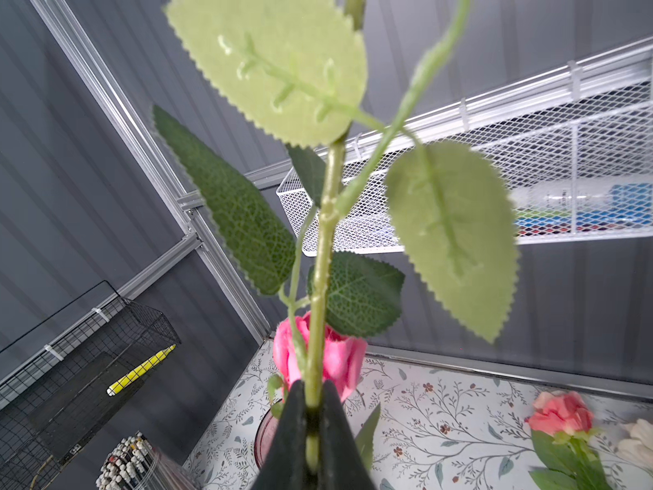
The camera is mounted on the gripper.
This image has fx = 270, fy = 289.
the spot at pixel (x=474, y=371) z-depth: 56.1 cm
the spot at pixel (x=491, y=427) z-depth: 47.6 cm
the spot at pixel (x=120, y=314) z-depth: 59.3 cm
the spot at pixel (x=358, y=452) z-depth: 6.5 cm
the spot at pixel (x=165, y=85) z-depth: 55.0 cm
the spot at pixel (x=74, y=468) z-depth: 52.4 cm
